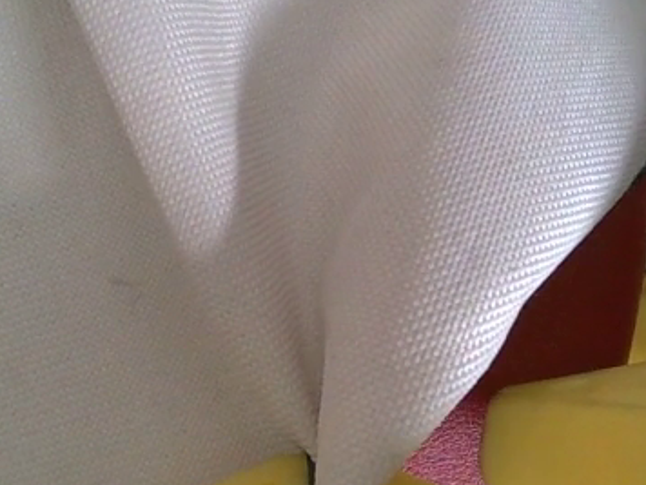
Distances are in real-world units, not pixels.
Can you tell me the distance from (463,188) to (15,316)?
0.080m

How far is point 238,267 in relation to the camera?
11.2cm

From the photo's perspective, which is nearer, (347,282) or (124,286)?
(347,282)

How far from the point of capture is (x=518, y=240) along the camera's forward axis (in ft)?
0.295

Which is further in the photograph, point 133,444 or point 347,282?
point 133,444

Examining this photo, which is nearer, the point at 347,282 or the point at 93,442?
the point at 347,282

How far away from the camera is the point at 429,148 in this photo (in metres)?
0.094

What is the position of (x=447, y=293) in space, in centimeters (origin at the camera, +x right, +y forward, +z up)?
(1.5, 8.6, -0.6)

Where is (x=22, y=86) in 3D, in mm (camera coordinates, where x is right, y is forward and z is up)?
(-53, 124, 28)

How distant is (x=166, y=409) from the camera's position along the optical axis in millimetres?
125

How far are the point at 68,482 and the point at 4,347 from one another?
2.6cm

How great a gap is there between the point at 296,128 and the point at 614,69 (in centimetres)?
4.9

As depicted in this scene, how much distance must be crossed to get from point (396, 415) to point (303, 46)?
68 mm

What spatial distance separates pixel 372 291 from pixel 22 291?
0.067 meters

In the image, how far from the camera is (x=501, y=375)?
0.128m

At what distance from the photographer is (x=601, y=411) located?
0.312ft

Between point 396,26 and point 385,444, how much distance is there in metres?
0.066

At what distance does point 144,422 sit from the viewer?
125mm

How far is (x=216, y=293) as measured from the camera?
0.368ft

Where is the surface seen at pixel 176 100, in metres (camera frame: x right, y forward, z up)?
(-0.023, 0.112, 0.023)

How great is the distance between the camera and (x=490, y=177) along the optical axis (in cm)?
9.2
